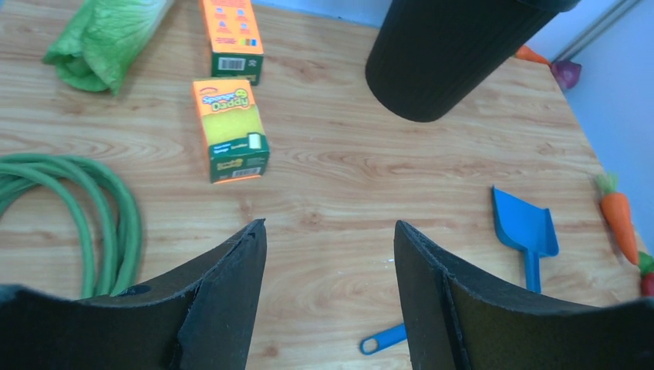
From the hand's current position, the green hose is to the left.
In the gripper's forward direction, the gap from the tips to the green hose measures 0.141 m.
